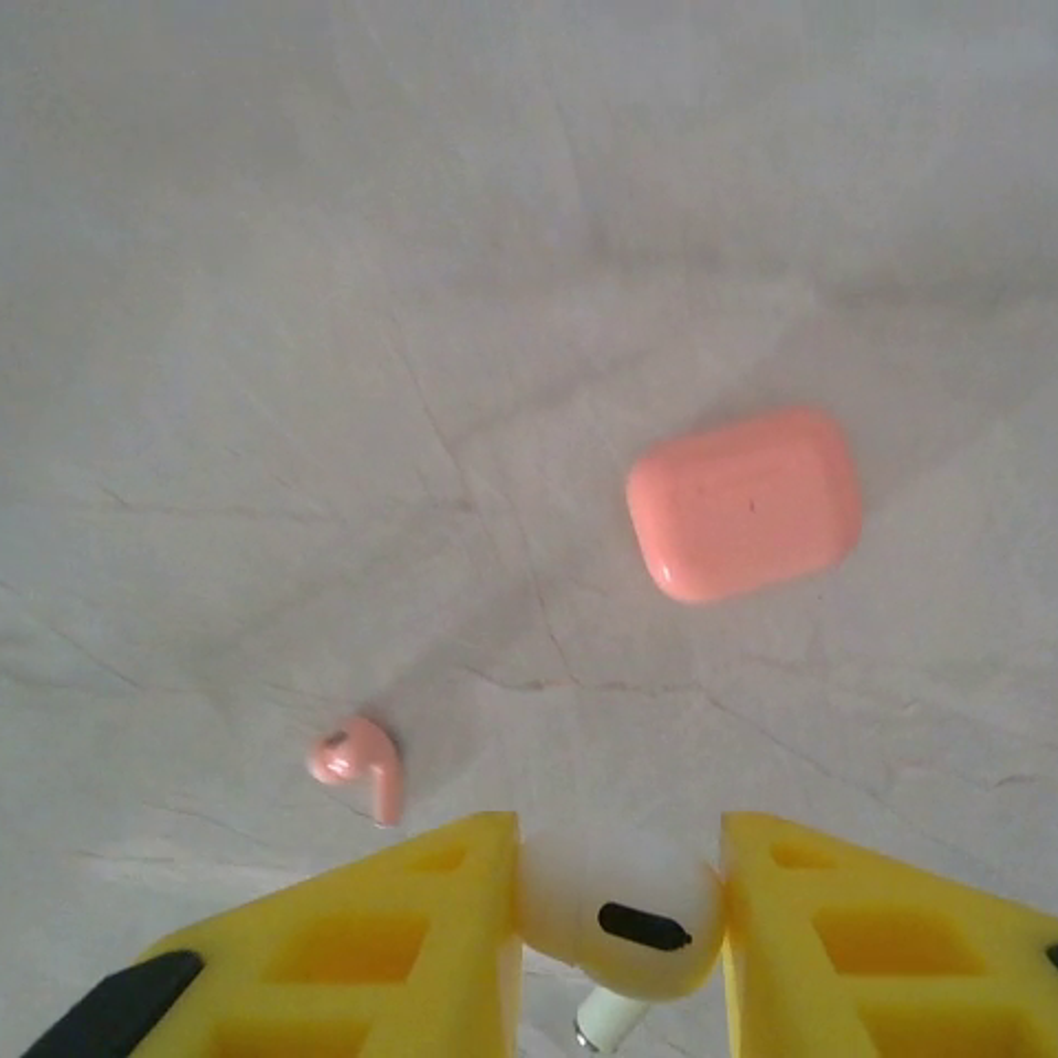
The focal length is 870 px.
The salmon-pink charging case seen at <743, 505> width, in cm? 5.8
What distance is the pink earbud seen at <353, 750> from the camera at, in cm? 23.3
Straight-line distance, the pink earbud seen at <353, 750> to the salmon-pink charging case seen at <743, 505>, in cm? 12.3
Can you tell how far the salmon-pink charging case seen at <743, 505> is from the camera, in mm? 224
